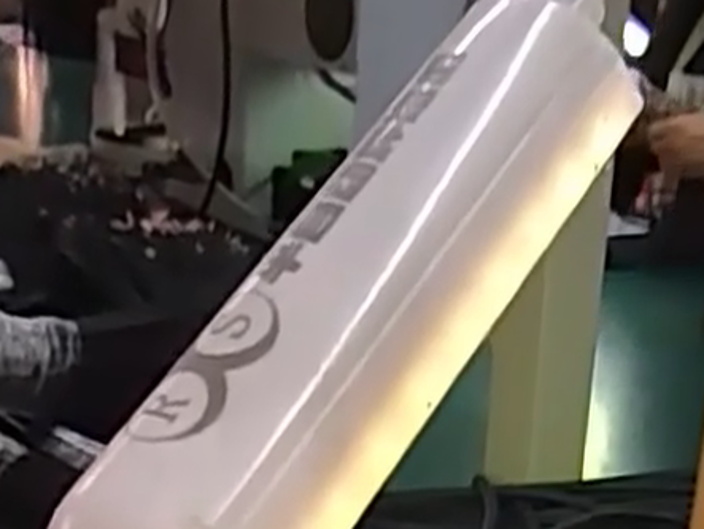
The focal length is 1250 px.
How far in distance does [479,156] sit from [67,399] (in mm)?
418

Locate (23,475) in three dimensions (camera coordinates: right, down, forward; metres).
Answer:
(-0.137, 0.088, 0.534)

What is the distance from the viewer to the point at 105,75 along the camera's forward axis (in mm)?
1626

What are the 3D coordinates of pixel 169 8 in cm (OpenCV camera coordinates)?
(-19.8, -27.8, 139.6)

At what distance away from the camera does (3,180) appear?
50.95 inches

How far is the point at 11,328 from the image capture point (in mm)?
507

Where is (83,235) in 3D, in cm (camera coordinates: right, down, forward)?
(-23.1, -2.4, 110.7)

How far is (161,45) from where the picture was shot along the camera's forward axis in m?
1.401

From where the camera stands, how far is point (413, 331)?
120 millimetres

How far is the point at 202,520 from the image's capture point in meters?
0.107

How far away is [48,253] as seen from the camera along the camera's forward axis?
3.252 feet

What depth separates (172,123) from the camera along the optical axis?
5.013ft

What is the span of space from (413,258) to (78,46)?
112.42 inches

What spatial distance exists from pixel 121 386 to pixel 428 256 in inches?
16.10

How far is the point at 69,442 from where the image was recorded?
606 mm
